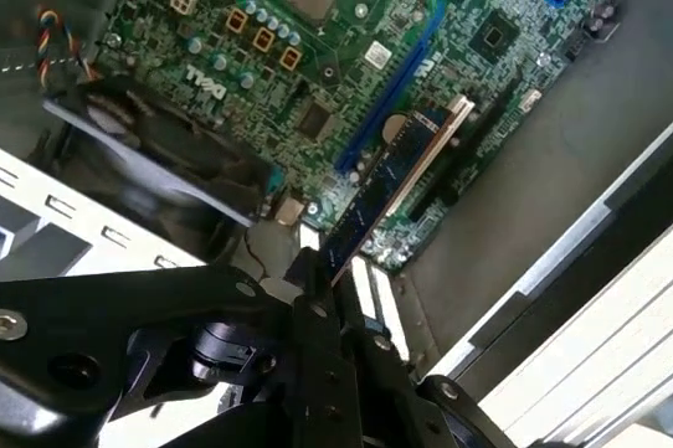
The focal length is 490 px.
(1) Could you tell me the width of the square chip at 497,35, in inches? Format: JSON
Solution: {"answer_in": 0.8}
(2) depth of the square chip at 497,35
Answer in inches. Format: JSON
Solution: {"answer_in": 11.3}
